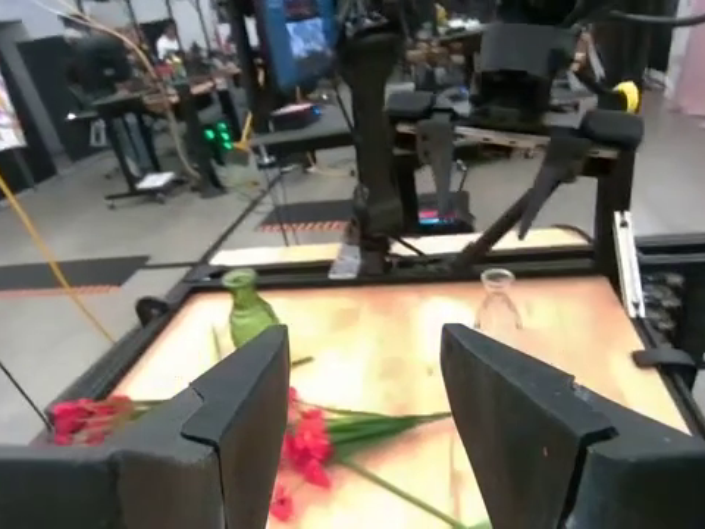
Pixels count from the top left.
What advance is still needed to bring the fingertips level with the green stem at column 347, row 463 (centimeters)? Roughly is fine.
32
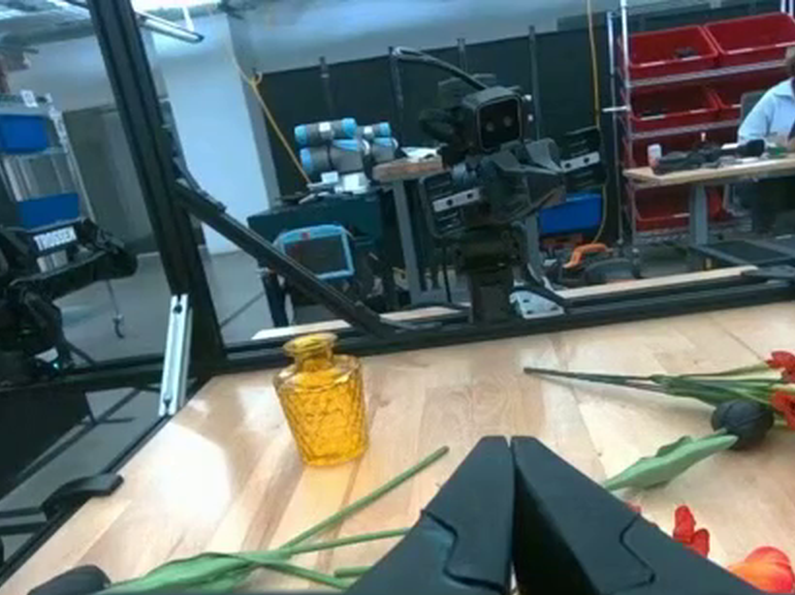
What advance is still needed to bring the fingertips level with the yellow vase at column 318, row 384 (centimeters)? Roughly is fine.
36
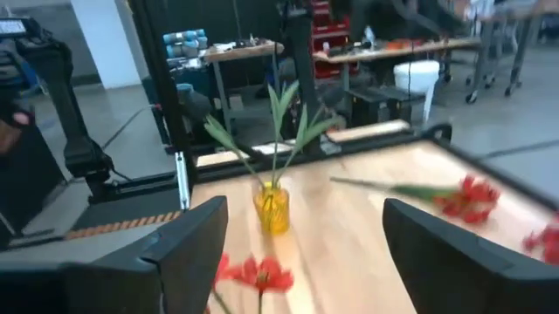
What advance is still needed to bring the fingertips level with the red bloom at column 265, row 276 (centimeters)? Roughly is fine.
29
